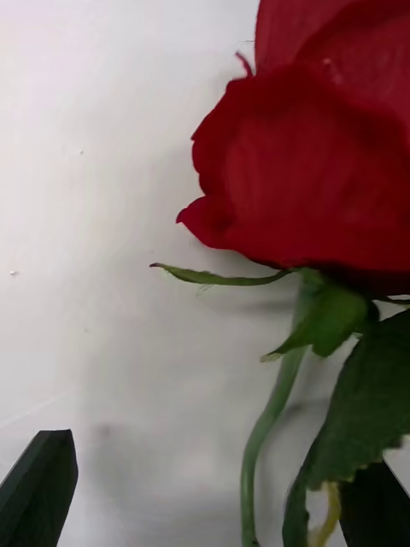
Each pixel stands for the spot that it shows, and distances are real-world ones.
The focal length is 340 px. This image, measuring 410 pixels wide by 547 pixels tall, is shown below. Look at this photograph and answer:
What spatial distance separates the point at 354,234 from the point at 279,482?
94 millimetres

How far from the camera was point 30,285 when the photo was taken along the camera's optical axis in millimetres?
122

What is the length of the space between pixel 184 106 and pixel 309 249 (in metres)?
0.083

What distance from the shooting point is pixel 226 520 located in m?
0.115

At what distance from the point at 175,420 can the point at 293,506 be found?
50 millimetres

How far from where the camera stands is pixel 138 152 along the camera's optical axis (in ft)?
0.403

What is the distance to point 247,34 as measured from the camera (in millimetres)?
123

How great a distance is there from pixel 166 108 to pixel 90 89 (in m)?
0.030

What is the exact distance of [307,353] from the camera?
11.7 cm

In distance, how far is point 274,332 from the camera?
0.386 feet

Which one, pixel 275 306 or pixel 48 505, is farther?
pixel 275 306

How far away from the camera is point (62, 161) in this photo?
12.4cm

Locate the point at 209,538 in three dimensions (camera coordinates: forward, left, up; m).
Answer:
(0.115, -0.002, -0.092)

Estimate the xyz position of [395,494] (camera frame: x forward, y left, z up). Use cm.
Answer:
(7.9, -4.6, -5.3)

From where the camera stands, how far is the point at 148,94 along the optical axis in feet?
0.406

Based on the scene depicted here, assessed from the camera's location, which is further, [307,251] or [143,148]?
[143,148]

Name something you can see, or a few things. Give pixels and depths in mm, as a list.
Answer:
- green stem (266,427): 116 mm
